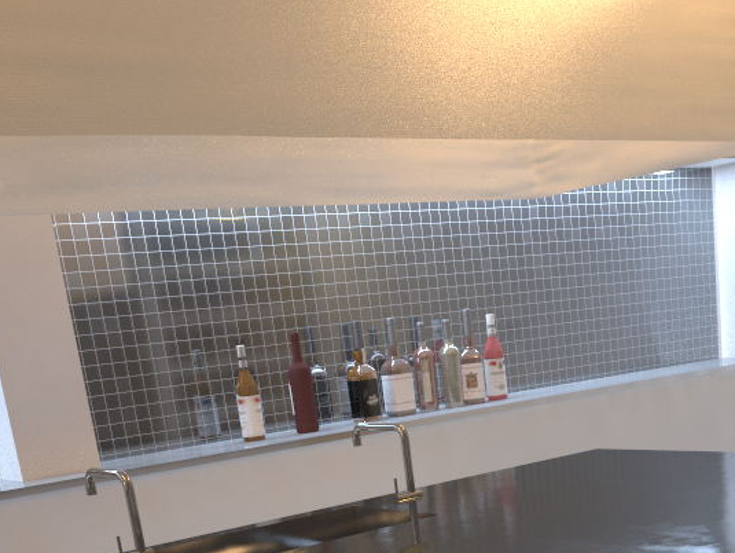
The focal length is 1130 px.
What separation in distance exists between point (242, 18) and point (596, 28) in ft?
1.30

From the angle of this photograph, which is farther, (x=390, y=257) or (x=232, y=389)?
(x=390, y=257)

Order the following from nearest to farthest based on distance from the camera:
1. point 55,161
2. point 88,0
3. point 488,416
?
point 88,0
point 55,161
point 488,416

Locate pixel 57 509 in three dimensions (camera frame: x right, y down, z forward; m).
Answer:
(-0.49, 0.36, 1.81)

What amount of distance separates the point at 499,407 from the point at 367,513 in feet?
2.88

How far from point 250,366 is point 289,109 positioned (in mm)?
1296

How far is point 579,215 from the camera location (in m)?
2.80

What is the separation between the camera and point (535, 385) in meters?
2.68

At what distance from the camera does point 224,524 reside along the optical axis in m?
1.96

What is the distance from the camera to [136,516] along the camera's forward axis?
1128 mm

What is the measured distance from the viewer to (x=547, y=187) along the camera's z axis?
174 centimetres

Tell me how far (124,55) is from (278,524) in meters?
0.69

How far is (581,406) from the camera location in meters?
2.48

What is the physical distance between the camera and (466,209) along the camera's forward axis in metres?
2.61

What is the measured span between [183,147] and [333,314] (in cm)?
97

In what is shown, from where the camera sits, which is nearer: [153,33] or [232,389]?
[153,33]

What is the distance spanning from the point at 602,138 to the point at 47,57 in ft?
1.81

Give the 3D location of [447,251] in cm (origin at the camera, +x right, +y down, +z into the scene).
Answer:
(17, -5, 257)

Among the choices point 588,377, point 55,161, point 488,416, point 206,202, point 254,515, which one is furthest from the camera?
point 588,377

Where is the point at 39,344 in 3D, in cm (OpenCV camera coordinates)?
(-52, 12, 192)

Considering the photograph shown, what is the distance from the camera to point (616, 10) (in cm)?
124

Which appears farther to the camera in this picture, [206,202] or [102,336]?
[102,336]

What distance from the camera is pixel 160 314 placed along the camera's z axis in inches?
85.7
